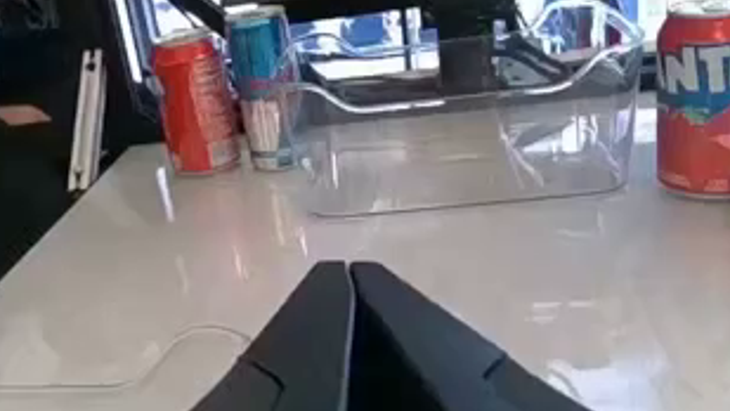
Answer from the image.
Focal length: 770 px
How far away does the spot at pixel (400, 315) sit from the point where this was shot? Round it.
Around 9 centimetres.
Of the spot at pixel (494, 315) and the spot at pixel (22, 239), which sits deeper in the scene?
The spot at pixel (22, 239) sits farther back.
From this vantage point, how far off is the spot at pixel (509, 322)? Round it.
It's about 43 centimetres away.
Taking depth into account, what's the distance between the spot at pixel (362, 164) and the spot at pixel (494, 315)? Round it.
20 centimetres
